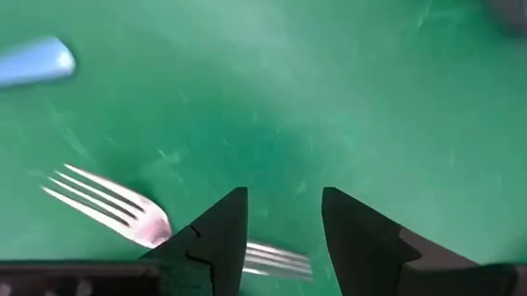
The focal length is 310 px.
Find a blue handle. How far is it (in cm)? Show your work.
Position in the image: (12, 67)
Opposite edges: (9, 49), (15, 86)
Apparent span = sqrt((15 - 9)^2 + (86 - 49)^2) = 37 px
Physical span ≈ 2.0 cm
Distance = focal length * physical span / apparent span = 310 * 2.0 / 37 = 16.8 cm
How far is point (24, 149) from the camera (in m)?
0.171
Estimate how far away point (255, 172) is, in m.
0.174
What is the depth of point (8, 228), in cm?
17.7
